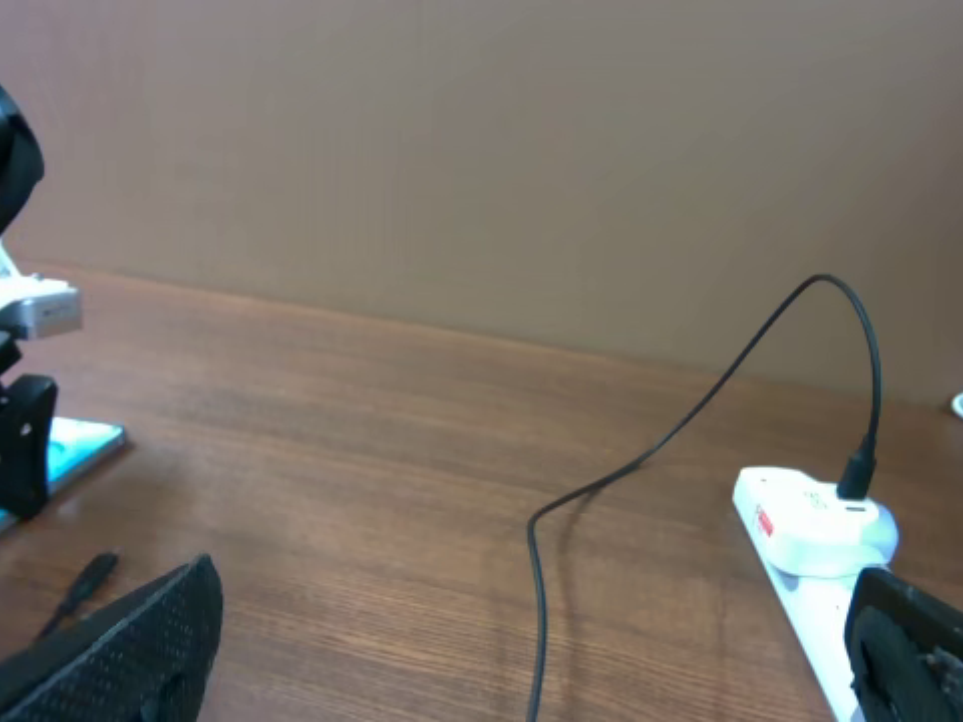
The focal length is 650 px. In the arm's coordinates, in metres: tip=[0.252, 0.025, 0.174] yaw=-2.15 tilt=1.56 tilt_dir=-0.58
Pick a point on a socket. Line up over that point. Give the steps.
Socket: pixel (827, 638)
Spot straight below the gripper: below the picture
Offset right in the picture ≈ 0.156 m
Offset up in the picture ≈ 0.152 m
Picture right, in the arm's axes = (cos(yaw), sin(yaw)) = (cos(-2.15), sin(-2.15)) = (-0.547, -0.837)
Picture up, in the arm's axes = (-sin(yaw), cos(yaw)) = (0.837, -0.547)
Move = offset right × picture right + offset up × picture up = 0.156 × (-0.547, -0.837) + 0.152 × (0.837, -0.547) = (0.042, -0.214) m
Target = tip + move = (0.252, 0.025) + (0.042, -0.214) = (0.294, -0.189) m
Distance to move = √(0.042² + (-0.214)²) = 0.218 m
Lined up before the move (within 0.02 m)? 0.218 ≥ 0.02, so no
